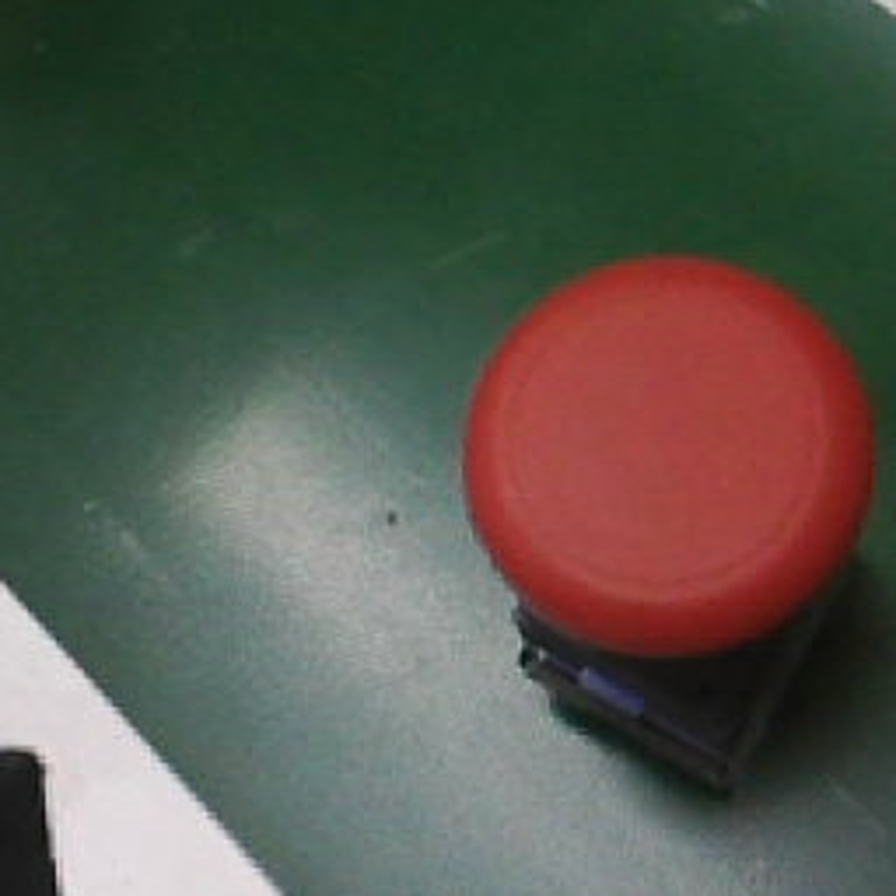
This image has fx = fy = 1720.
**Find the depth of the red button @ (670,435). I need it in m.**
I'd say 0.17 m.

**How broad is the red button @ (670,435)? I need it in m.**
About 0.04 m, judging by the image.

